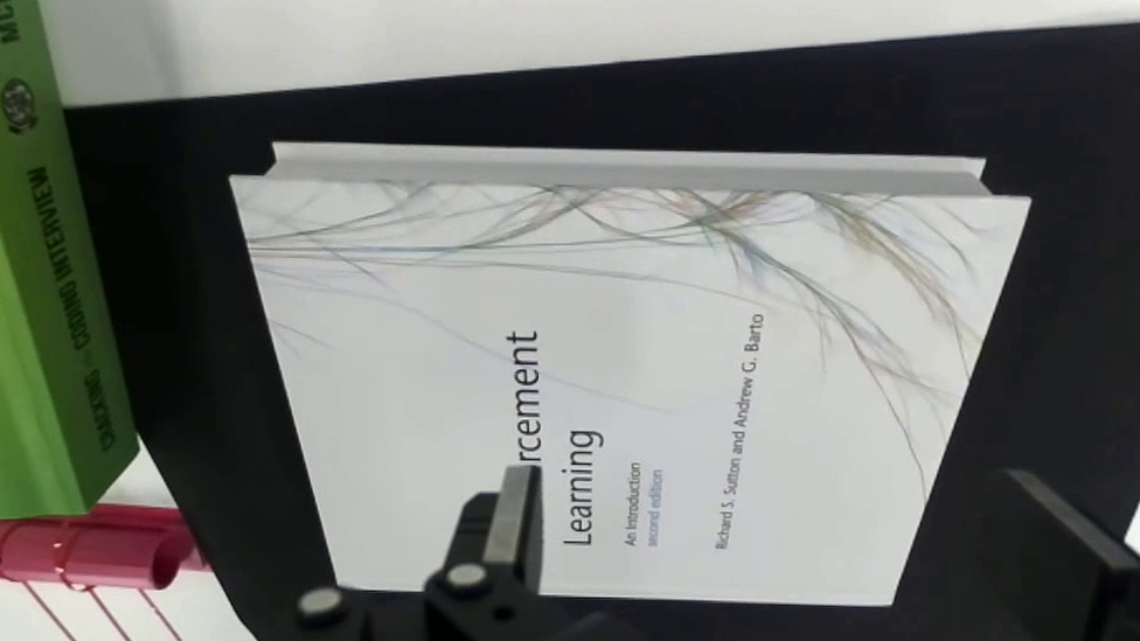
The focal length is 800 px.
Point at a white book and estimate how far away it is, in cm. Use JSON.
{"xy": [634, 387], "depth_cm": 27.8}
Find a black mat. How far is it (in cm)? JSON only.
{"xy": [1102, 327], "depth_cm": 30.0}
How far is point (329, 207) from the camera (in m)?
0.24
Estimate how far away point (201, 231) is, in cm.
29.4
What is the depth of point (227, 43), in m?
0.26
